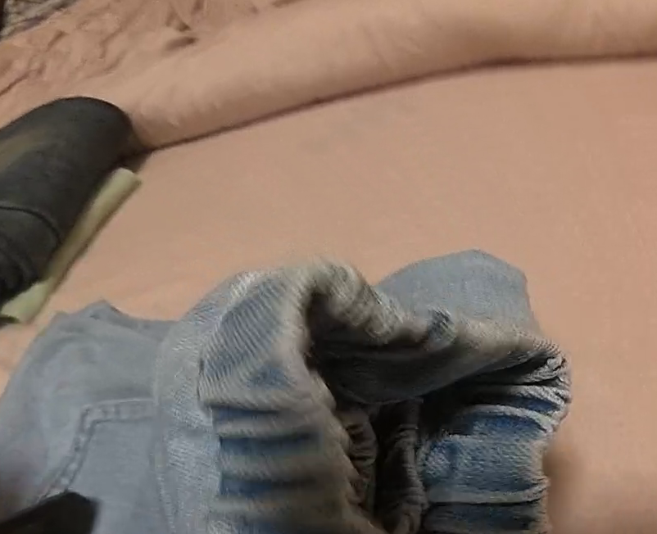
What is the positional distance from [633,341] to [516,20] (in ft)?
0.91

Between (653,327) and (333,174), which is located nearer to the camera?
(653,327)

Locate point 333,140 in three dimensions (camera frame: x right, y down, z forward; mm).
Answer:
(3, -92, 355)

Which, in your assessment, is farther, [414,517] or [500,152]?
[500,152]

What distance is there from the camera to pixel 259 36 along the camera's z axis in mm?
438

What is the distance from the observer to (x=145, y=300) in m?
0.29

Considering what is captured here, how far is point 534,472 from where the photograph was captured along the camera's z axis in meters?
0.08

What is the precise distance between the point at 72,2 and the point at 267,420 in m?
1.30

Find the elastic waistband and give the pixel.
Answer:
(383, 523)

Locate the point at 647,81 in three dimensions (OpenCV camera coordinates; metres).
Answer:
(0.209, -0.141, 0.278)

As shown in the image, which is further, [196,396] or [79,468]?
[79,468]

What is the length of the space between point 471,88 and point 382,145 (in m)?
0.09

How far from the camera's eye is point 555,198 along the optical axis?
22.2 centimetres

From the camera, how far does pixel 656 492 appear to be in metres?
0.11

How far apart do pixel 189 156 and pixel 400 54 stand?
0.694 ft

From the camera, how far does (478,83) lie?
345mm

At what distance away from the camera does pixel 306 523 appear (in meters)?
0.06

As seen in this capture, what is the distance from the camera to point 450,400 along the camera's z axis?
3.55 inches
